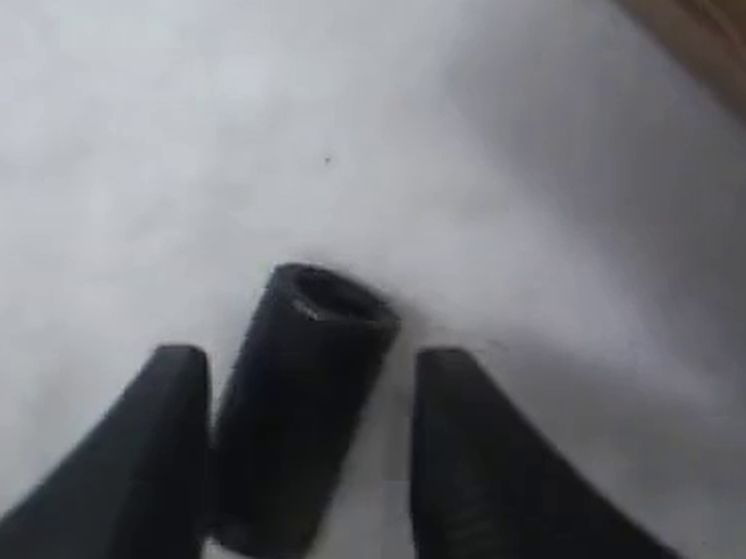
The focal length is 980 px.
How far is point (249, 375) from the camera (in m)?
0.121
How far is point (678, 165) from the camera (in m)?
0.129
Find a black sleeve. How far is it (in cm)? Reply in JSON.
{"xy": [293, 413], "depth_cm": 11.8}
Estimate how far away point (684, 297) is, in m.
0.130
